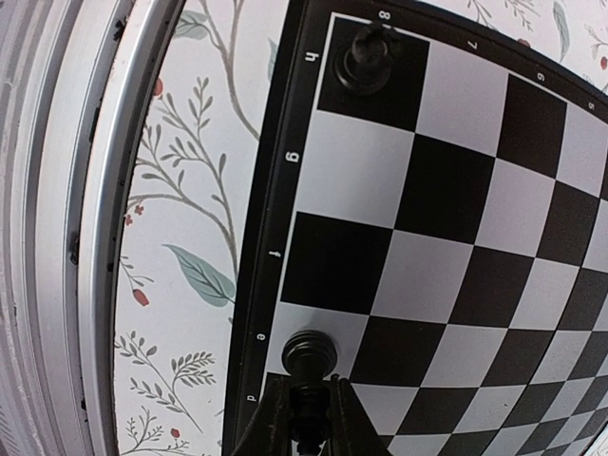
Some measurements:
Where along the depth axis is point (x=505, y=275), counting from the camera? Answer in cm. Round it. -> approx. 11 centimetres
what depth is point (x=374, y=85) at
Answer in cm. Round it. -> approx. 8 centimetres
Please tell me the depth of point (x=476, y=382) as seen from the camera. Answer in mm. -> approx. 118 millimetres
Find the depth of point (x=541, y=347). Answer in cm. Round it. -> approx. 12 centimetres
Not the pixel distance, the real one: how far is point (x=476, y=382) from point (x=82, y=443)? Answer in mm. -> approx. 247 millimetres
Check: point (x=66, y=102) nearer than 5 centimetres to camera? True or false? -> false
